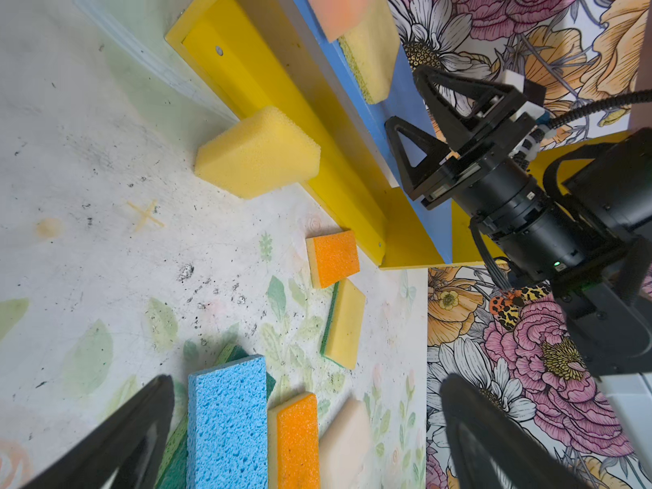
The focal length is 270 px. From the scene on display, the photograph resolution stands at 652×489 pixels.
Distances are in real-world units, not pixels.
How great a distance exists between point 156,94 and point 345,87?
0.179 meters

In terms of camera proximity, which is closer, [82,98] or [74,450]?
[74,450]

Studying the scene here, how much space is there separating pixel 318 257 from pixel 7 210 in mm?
306

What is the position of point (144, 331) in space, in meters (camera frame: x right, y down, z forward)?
(-0.151, 0.067, 0.219)

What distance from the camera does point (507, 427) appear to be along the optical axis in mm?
76

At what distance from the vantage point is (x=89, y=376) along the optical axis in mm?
187

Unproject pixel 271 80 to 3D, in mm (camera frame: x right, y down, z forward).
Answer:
(-75, -206, 358)

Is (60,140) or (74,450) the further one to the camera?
(60,140)

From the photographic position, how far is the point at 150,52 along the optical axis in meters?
0.242

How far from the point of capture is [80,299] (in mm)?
186

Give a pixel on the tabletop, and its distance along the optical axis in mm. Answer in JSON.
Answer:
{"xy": [54, 139], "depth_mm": 181}

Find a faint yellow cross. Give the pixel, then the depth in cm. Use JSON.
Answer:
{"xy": [146, 215], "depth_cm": 22.7}

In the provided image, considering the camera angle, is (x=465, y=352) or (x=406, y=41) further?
(x=465, y=352)

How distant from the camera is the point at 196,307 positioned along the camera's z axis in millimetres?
257

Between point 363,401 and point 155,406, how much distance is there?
47.8 centimetres

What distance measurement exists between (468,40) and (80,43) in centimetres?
57.2

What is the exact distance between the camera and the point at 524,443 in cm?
7.1

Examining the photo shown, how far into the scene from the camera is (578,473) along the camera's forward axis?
24.92 inches

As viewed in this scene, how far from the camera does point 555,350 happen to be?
2.391 feet
